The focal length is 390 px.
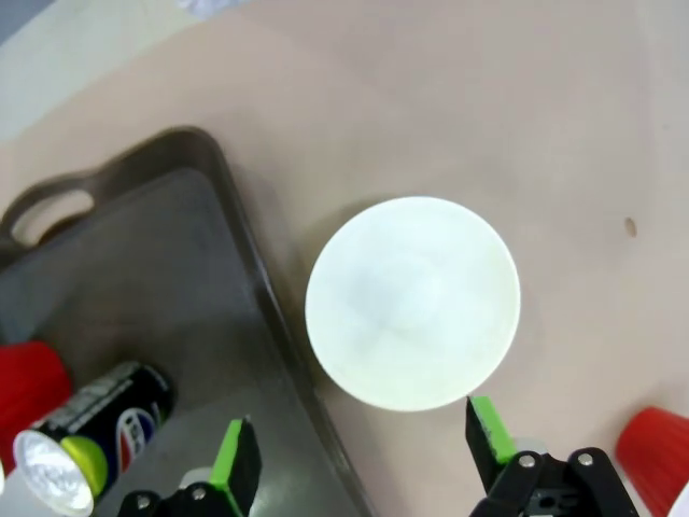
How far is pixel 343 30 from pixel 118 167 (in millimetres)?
165

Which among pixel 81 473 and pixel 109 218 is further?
pixel 109 218

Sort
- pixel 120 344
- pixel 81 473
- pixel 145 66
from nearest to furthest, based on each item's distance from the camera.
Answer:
1. pixel 81 473
2. pixel 145 66
3. pixel 120 344

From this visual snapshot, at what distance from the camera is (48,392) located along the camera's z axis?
212mm

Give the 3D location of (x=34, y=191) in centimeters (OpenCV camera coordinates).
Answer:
(-19.7, -4.7, 19.0)

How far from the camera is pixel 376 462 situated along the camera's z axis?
0.848ft

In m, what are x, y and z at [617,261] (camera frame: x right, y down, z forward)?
(0.204, -0.002, 0.242)

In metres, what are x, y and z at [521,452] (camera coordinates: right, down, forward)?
(0.050, 0.053, 0.093)

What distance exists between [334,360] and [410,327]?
1.97 inches

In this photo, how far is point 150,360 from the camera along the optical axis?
24.4cm

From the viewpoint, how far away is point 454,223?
0.189 metres

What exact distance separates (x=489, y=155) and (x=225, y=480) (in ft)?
0.744

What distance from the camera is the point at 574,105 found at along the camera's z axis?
0.743 ft

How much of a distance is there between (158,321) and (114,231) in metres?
0.069

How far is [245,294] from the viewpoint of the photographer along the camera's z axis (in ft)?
0.783

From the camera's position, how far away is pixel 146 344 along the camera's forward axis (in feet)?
0.794

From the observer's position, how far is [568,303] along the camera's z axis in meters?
0.245

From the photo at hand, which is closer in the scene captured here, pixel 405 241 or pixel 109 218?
pixel 405 241

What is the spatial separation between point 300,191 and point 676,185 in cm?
30.3

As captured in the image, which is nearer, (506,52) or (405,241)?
(405,241)

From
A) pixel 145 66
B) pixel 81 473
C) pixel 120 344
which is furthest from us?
pixel 120 344

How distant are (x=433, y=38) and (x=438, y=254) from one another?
14.2 cm

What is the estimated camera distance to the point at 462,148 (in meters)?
0.230
